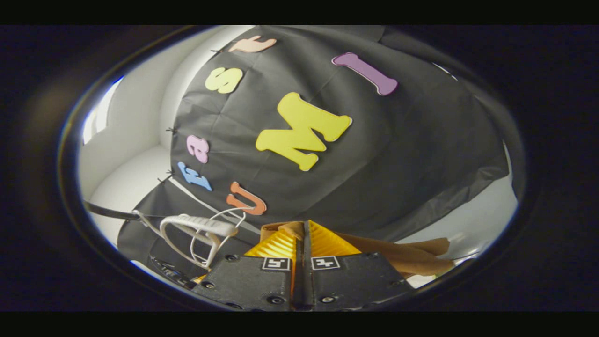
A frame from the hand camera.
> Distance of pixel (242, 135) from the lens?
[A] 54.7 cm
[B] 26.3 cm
A
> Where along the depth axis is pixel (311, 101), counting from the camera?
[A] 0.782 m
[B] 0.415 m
B
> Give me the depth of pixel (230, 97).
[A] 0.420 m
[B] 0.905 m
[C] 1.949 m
A
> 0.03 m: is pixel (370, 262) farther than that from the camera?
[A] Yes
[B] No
A
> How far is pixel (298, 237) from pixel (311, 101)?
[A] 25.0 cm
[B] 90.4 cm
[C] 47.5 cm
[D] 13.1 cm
C
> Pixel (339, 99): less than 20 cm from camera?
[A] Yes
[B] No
B
